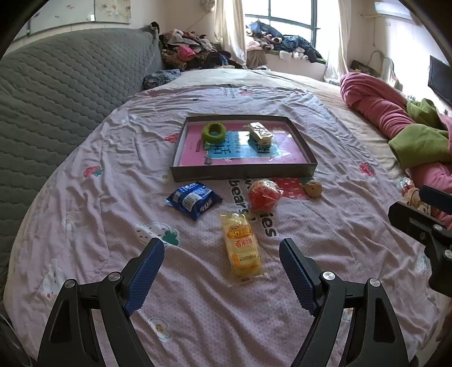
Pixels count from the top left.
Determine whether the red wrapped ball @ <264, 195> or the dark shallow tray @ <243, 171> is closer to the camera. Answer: the red wrapped ball
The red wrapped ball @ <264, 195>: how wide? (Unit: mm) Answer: about 48 mm
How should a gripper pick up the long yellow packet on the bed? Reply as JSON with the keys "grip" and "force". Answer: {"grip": "across the narrow middle", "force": "gentle"}
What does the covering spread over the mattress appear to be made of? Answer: Woven fabric
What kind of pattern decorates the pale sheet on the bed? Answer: The sheet has a scattered floral pattern.
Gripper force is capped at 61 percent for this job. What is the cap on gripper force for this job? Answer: The gripper force is capped at 61 percent.
